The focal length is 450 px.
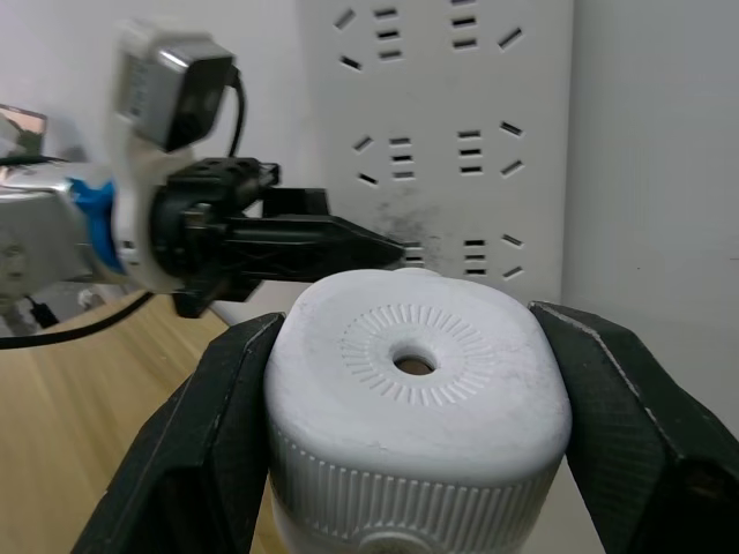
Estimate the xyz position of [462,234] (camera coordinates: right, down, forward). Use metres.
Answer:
(0.034, -0.016, 0.172)

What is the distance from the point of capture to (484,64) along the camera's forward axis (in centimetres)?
14.0

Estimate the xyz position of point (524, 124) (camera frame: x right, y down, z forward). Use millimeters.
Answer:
(50, -50, 146)

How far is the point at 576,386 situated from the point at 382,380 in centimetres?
3.4

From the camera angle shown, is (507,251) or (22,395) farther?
(22,395)

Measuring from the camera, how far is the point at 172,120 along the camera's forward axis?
0.520 feet

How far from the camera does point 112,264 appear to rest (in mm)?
197

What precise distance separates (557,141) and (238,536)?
14.1cm

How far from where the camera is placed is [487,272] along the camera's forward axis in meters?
0.18

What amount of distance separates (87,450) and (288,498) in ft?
1.46

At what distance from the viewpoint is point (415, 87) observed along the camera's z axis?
0.491 ft

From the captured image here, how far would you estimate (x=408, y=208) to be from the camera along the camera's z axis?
0.17 meters

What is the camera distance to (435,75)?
0.15 meters

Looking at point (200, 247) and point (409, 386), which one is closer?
point (409, 386)

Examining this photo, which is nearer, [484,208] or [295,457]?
[295,457]

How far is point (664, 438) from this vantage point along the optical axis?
0.189 feet

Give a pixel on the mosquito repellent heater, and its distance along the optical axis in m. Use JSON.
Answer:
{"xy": [416, 382], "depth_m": 0.079}

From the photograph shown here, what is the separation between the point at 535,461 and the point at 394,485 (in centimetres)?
2.2
